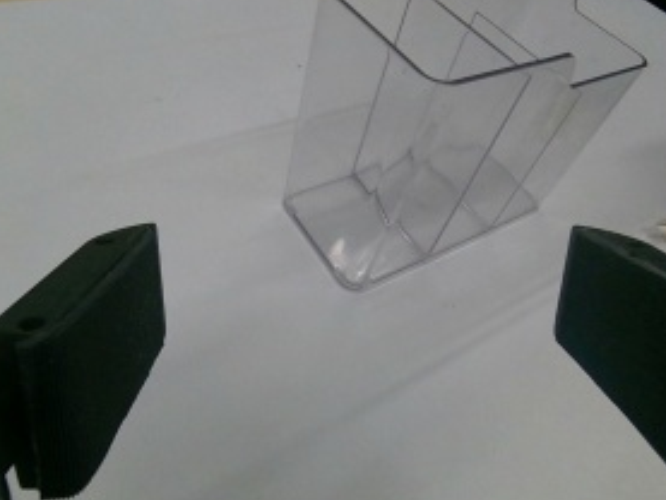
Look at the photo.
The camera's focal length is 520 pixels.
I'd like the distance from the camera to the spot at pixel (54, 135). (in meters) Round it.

~0.24 m.

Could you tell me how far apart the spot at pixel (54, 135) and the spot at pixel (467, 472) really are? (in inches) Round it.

~9 in.

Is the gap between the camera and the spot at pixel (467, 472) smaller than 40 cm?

Yes.

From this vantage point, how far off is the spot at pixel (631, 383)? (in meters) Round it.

~0.09 m.

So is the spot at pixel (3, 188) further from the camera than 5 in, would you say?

Yes.

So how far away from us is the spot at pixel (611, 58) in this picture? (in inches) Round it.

~8 in.

